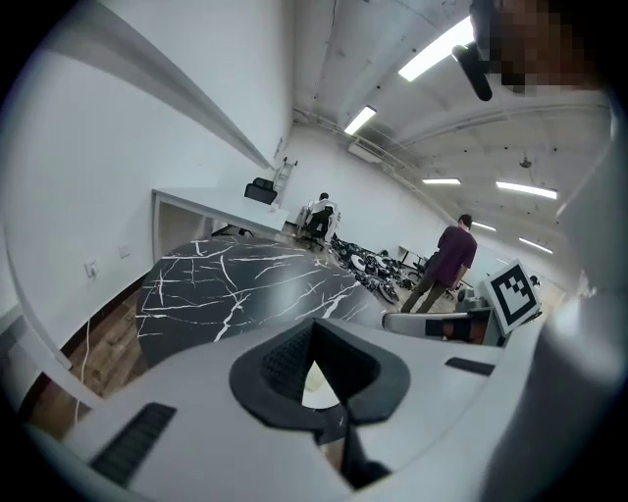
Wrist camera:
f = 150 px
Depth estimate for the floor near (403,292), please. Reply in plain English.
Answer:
2.88 meters from the camera.
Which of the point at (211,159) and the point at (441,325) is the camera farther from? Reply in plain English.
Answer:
It would be the point at (211,159).
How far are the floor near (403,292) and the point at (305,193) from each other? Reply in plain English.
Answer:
My estimate is 3.71 meters.
